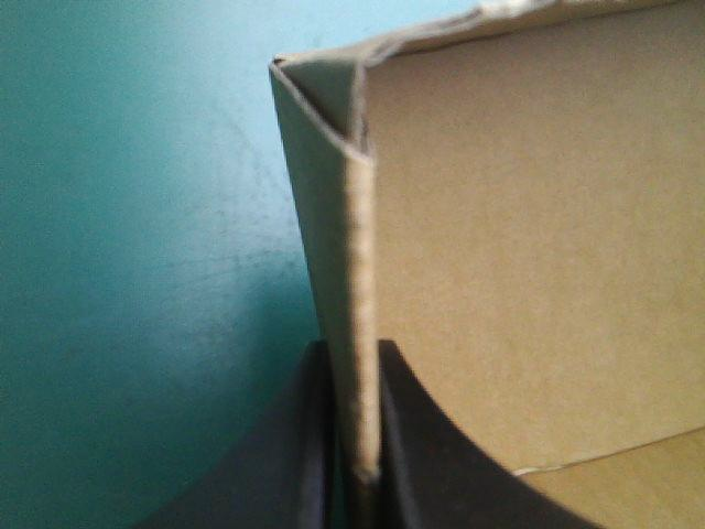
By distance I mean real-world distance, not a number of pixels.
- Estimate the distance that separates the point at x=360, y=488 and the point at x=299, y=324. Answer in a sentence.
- Going straight from the point at x=360, y=488 to the point at x=299, y=324 covers 19.4cm.
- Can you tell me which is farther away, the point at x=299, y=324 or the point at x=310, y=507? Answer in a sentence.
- Between the point at x=299, y=324 and the point at x=310, y=507, the greater distance from the camera belongs to the point at x=299, y=324.
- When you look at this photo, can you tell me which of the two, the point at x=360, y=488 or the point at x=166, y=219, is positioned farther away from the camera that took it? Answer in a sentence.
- Between the point at x=360, y=488 and the point at x=166, y=219, the greater distance from the camera belongs to the point at x=166, y=219.
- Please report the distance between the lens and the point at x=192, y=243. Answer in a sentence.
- As far as I can tell, the point at x=192, y=243 is 28.0cm from the camera.
